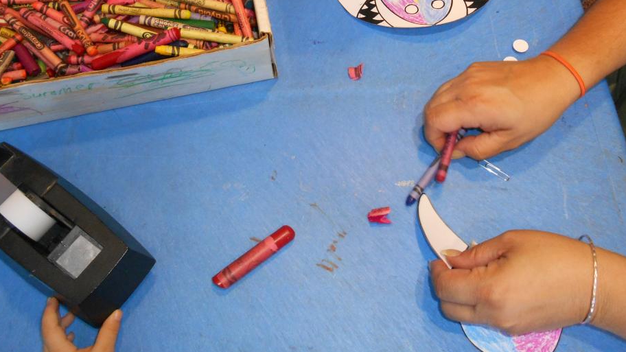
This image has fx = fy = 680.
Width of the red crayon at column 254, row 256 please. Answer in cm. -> Probably around 1.5 cm.
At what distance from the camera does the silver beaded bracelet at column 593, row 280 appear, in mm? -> Close to 523 mm.
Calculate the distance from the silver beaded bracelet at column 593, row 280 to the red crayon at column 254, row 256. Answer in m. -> I'd say 0.265 m.
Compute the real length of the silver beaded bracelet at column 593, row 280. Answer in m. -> Roughly 0.066 m.
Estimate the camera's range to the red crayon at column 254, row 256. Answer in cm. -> Maybe 55.1 cm.
